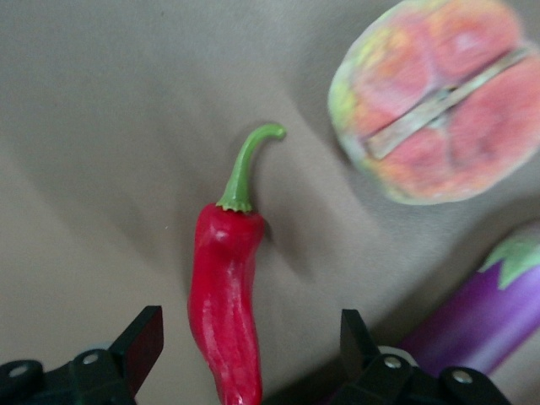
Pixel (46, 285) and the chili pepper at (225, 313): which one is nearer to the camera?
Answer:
the chili pepper at (225, 313)
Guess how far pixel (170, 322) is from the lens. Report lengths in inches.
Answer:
7.9 in
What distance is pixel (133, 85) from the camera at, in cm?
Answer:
17.4 cm
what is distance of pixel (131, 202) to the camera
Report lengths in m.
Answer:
0.188 m
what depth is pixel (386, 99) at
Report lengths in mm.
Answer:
111 mm
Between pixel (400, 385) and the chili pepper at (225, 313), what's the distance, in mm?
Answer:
88 mm
